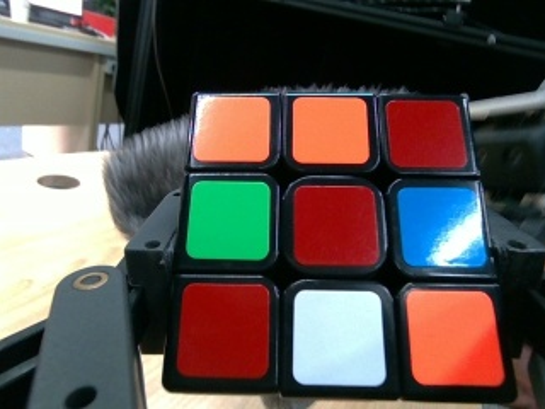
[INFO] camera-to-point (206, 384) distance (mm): 71
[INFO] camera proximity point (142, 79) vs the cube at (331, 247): cube at (331, 247)
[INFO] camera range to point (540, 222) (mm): 156
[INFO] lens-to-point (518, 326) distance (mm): 74
